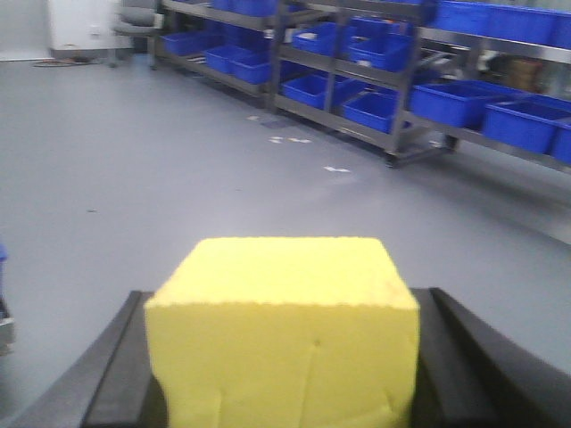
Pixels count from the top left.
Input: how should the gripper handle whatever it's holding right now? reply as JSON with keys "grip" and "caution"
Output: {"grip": "steady, moderate squeeze from both sides", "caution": "don't over-squeeze in case it's soft, and keep it level while moving"}
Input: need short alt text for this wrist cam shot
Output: Yellow block in a gripper, blue bins on shelves behind
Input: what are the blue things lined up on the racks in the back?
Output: They're plastic storage bins sitting on metal shelving.
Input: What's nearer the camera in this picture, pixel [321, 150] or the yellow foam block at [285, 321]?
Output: yellow foam block at [285, 321]
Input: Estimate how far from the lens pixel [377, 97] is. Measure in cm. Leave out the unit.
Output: 346.2
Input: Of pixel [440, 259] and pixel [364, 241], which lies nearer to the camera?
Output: pixel [364, 241]
